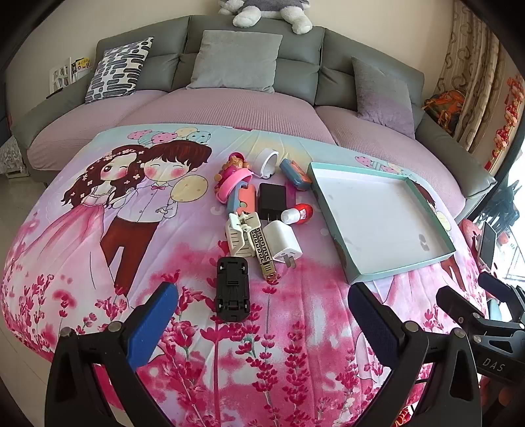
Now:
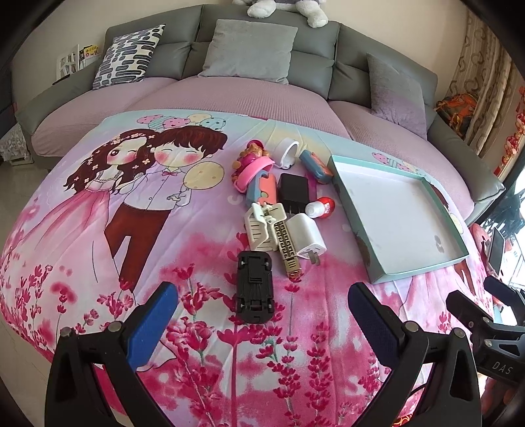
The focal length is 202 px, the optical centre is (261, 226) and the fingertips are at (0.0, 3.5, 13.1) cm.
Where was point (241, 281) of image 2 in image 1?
[220, 284]
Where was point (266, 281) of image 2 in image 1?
[243, 284]
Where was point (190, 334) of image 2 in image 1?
[176, 332]
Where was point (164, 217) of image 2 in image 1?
[153, 229]
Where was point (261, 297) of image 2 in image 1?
[238, 298]
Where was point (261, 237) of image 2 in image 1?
[239, 244]
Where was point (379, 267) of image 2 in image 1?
[354, 268]
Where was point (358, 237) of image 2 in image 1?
[335, 241]
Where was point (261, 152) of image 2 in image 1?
[241, 164]
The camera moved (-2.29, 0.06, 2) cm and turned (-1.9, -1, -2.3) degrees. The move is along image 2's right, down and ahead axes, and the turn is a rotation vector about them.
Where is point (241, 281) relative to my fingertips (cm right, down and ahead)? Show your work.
In image 1: (220, 284)
Lens distortion: too large to triangulate
Depth ≈ 18.3 cm
Right of the camera = (x − centre x) × depth ÷ focal length = (241 − 261) × 18.3 ÷ 202 = -1.8 cm
Down from the camera = (y − centre y) × depth ÷ focal length = (281 − 226) × 18.3 ÷ 202 = 5.0 cm
Offset = (right, down, depth) − fingertips = (-1.8, 5.0, 18.3) − (0.0, 3.5, 13.1) = (-1.8, 1.5, 5.2) cm
Between the fingers? no
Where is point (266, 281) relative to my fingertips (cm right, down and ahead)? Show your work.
In image 1: (243, 284)
Lens distortion: too large to triangulate
Depth ≈ 18.6 cm
Right of the camera ≈ 0.5 cm
Down from the camera ≈ 5.3 cm
Offset = (right, down, depth) − fingertips = (0.5, 5.3, 18.6) − (0.0, 3.5, 13.1) = (0.5, 1.8, 5.5) cm
Between the fingers? no
